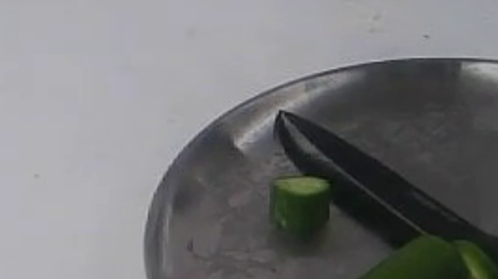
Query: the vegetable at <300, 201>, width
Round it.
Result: 2 cm
